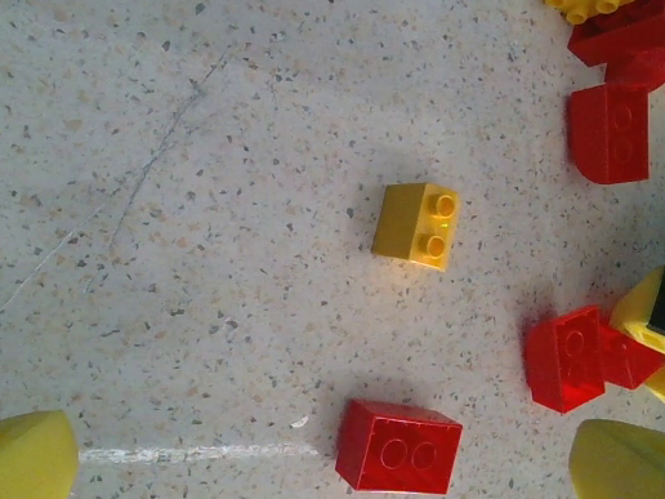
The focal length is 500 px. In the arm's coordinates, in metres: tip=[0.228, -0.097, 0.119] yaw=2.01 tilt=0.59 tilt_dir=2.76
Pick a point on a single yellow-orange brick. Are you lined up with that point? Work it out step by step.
Single yellow-orange brick: pixel (418, 223)
Going straight down, the gripper lands at: (197, 326)
Error right in the picture: about 0.079 m
Error up in the picture: about 0.039 m
Picture right, in the arm's axes = (cos(yaw), sin(yaw)) = (cos(2.01), sin(2.01)) = (-0.425, 0.905)
Picture up, in the arm's axes = (-sin(yaw), cos(yaw)) = (-0.905, -0.425)
Move = error right * picture right + error up * picture up = 0.079 * (-0.425, 0.905) + 0.039 * (-0.905, -0.425) = (-0.069, 0.055) m
Goal = tip + move = (0.228, -0.097) + (-0.069, 0.055) = (0.159, -0.042) m
Length of the move = sqrt((-0.069)^2 + 0.055^2) = 0.088 m
Lined up (within 0.02 m)? 0.088 >= 0.02, so no
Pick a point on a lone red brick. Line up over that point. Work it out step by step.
Lone red brick: pixel (400, 446)
Going straight down, the gripper lands at: (197, 326)
Error right in the picture: about 0.079 m
Error up in the picture: about -0.054 m
Picture right, in the arm's axes = (cos(yaw), sin(yaw)) = (cos(2.01), sin(2.01)) = (-0.425, 0.905)
Picture up, in the arm's axes = (-sin(yaw), cos(yaw)) = (-0.905, -0.425)
Move = error right * picture right + error up * picture up = 0.079 * (-0.425, 0.905) + (-0.054) * (-0.905, -0.425) = (0.015, 0.094) m
Goal = tip + move = (0.228, -0.097) + (0.015, 0.094) = (0.243, -0.003) m
Length of the move = sqrt(0.015^2 + 0.094^2) = 0.095 m
Lined up before the move (within 0.02 m)? 0.095 >= 0.02, so no
